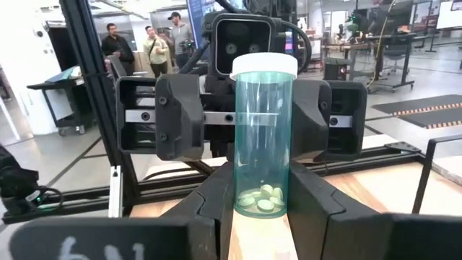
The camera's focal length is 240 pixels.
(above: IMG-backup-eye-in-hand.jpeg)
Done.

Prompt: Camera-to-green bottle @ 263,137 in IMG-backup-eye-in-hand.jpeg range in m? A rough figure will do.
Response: around 0.09 meters

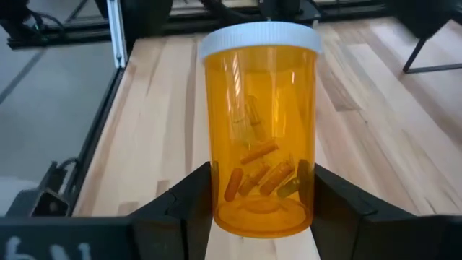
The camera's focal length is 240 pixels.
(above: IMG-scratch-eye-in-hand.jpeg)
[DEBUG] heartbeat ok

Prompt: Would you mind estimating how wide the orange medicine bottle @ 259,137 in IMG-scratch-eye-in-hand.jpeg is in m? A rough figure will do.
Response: around 0.04 meters

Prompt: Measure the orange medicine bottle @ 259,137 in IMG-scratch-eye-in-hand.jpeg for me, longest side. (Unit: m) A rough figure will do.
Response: around 0.07 meters

